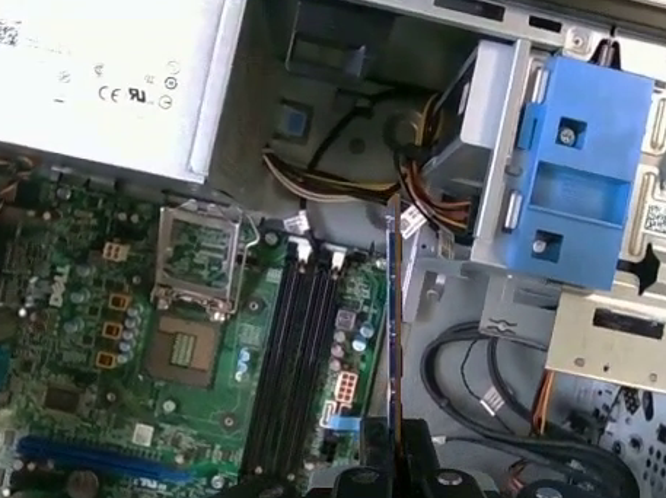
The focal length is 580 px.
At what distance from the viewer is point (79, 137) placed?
0.728 feet

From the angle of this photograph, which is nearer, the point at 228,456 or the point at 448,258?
the point at 448,258

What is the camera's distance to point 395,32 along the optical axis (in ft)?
0.83

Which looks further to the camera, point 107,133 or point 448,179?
point 448,179

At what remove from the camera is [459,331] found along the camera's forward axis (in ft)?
1.21

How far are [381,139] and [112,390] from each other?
9.17 inches

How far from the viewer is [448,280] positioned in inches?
14.84

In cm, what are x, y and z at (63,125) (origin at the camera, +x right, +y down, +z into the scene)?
(-10.2, -4.7, 22.2)

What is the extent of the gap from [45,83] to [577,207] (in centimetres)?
20.8

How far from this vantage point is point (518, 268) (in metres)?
0.21

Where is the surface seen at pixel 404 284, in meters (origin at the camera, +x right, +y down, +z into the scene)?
(0.044, 0.022, 0.356)

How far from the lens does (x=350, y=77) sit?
223mm

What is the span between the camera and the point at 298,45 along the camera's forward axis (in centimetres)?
22.6

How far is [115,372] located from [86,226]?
0.304ft

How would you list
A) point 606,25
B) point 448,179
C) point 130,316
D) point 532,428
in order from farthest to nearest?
point 130,316 > point 532,428 > point 448,179 > point 606,25

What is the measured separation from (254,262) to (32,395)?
16.1cm

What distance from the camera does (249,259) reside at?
362mm

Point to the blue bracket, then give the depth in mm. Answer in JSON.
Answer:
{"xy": [582, 172], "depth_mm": 212}

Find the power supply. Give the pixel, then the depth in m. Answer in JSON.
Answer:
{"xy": [48, 48], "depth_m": 0.222}

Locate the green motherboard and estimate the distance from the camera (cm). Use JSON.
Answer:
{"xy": [77, 383], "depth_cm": 35.6}
